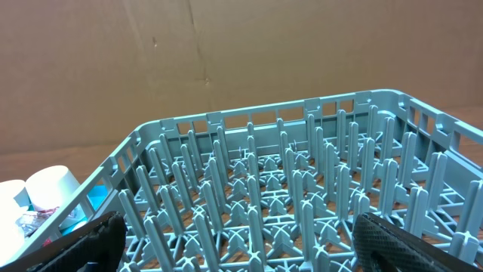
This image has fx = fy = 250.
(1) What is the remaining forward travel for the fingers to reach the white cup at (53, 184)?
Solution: Only counting the approach direction, the white cup at (53, 184) is forward of the fingertip plane by 232 mm.
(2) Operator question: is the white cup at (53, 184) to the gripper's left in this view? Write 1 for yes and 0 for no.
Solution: 1
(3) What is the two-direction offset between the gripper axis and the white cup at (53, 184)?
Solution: To center the white cup at (53, 184) on the tool axis, the gripper moves 287 mm to the left and 152 mm down.
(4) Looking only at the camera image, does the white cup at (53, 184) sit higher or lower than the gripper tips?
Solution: The white cup at (53, 184) is higher in the camera image.
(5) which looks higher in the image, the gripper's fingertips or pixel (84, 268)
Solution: In the image, the gripper's fingertips appear higher than pixel (84, 268).
